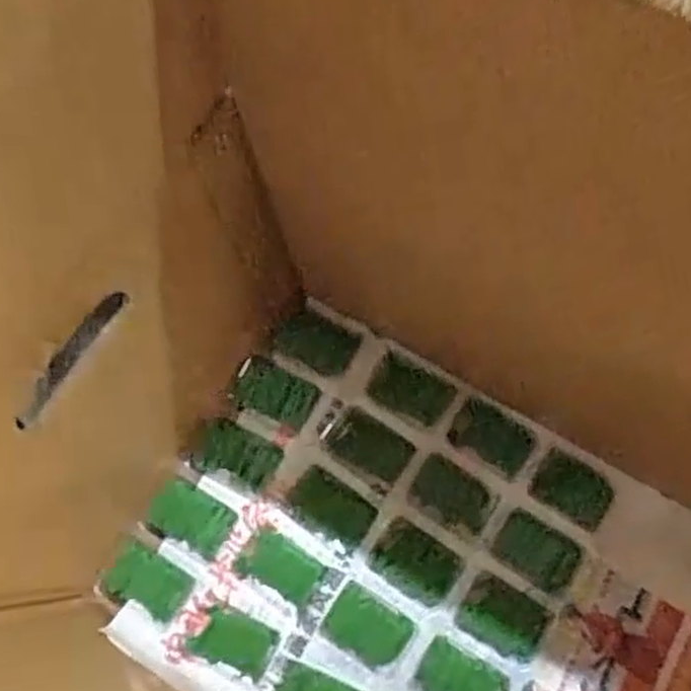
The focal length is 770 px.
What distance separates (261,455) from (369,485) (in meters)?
0.089

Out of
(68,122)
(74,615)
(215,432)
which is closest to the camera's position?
(68,122)

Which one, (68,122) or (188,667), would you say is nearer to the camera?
(68,122)

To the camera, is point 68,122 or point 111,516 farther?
point 111,516

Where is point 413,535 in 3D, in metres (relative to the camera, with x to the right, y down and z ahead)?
(0.053, 0.147, 0.593)

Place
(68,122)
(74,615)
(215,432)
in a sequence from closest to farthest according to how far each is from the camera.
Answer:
(68,122)
(74,615)
(215,432)

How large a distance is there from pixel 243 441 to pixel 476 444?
18.6cm

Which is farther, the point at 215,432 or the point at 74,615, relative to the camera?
the point at 215,432

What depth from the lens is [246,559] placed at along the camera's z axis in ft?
1.949

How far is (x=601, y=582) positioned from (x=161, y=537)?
1.129 ft

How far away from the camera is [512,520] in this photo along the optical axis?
1.960 feet

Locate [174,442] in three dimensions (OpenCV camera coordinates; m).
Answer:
(-0.136, 0.077, 0.617)

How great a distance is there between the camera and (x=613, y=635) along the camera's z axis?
57.3cm

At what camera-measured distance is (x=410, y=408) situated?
2.025 ft

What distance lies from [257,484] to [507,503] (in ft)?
0.647

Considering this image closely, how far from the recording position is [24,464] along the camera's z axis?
1.438 feet

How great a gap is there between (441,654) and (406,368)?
220mm

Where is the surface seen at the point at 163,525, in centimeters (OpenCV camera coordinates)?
(-14.3, 14.1, 60.5)

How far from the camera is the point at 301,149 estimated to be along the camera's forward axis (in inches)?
20.44

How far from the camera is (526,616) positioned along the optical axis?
1.901ft

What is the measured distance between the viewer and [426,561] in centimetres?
58.8

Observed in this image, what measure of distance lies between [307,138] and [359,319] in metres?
0.182

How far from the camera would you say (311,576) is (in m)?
0.587
